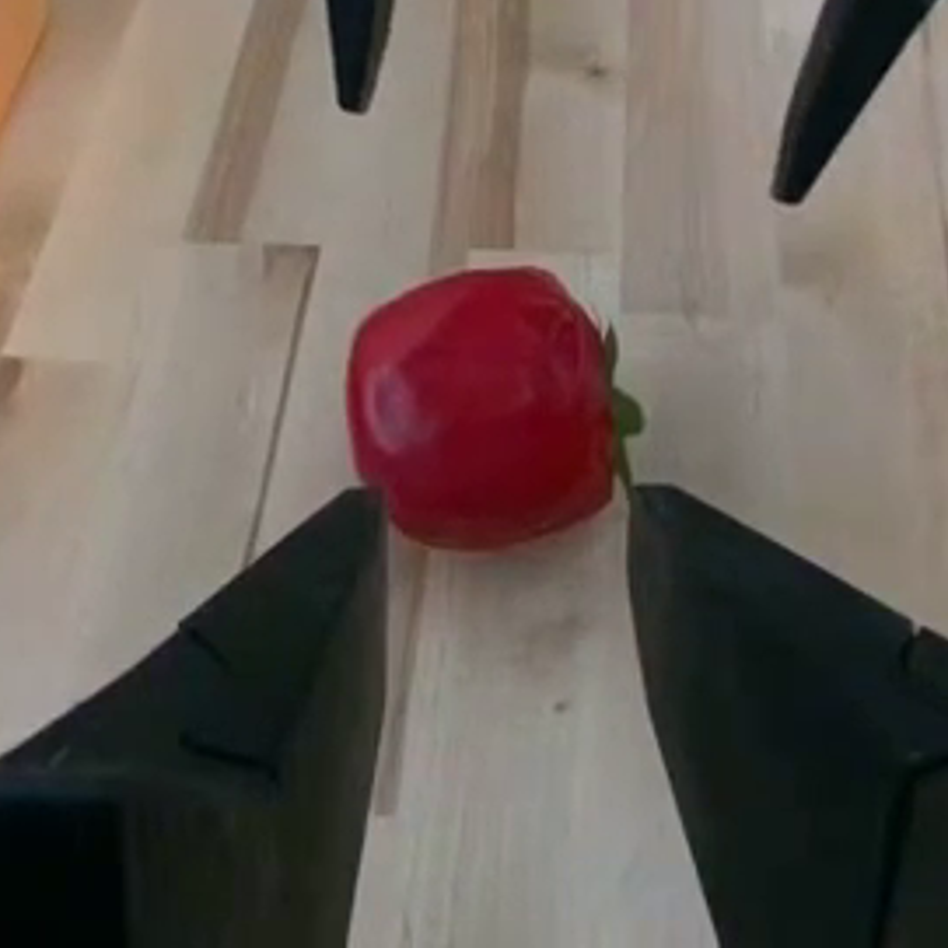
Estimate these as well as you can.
Check whether the width of the strawberry at (484, 404) is under 100 millimeters. -> Yes.
What's the distance from my viewpoint to the strawberry at (484, 404) in mm? Number only. -> 232
